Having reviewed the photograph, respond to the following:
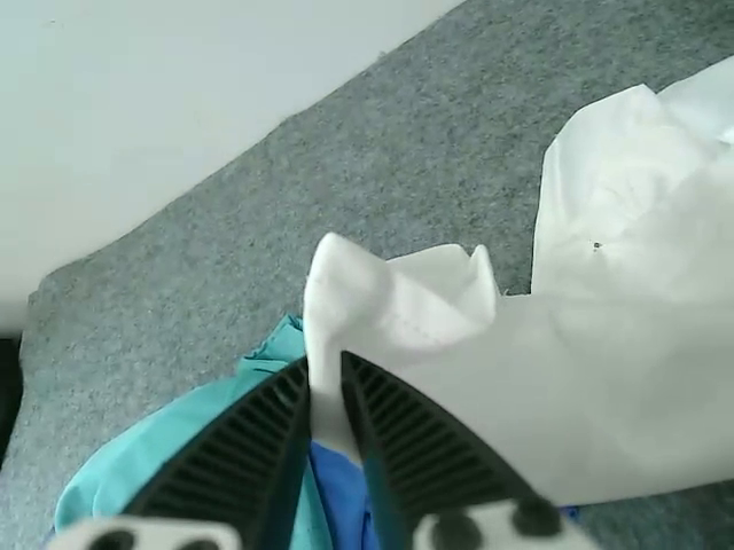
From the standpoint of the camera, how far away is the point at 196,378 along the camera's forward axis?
403mm

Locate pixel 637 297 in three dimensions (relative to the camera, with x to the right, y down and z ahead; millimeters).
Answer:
(115, 9, 220)

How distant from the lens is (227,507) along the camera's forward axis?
8.1cm

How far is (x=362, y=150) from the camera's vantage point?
42.9cm

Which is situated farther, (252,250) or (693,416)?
(252,250)

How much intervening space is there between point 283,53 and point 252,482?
0.437 m

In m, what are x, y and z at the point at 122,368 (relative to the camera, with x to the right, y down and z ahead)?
(-0.213, 0.081, 0.456)

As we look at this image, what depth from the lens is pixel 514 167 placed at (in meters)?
0.343

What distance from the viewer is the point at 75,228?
1.809 feet

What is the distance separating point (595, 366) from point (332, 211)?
250 millimetres

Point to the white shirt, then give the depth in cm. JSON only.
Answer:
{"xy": [621, 367], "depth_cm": 21.0}

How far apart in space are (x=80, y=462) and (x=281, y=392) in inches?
15.64

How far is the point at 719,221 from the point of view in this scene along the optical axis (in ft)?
0.689

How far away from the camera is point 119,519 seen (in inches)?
2.93

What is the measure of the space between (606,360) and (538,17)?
0.299 metres

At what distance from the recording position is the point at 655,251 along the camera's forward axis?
0.719 ft

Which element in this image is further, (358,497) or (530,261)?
(530,261)

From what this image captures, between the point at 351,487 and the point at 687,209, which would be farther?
the point at 351,487
